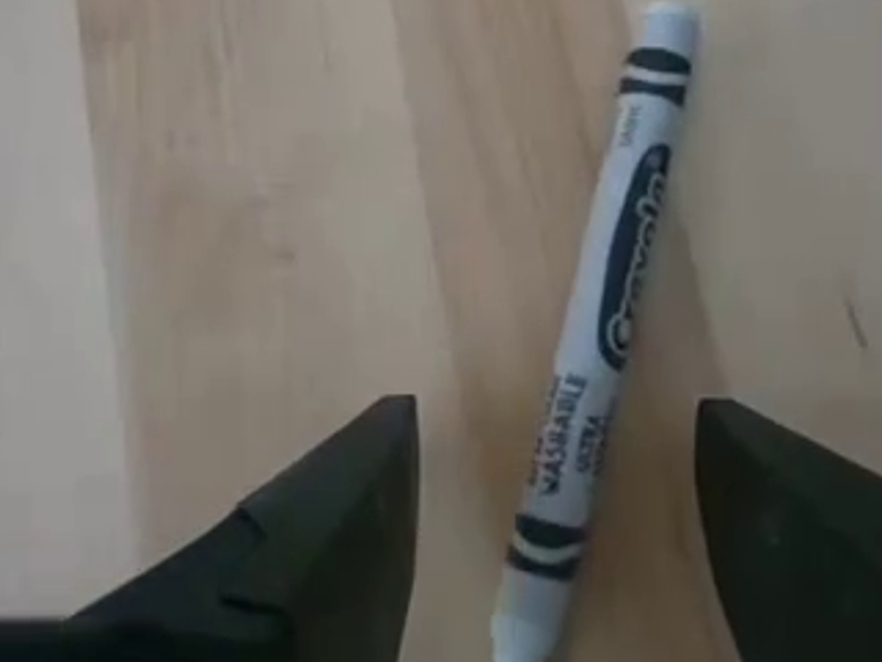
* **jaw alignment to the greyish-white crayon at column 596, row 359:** right 0 cm / up 1 cm
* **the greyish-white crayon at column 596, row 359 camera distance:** 11 cm
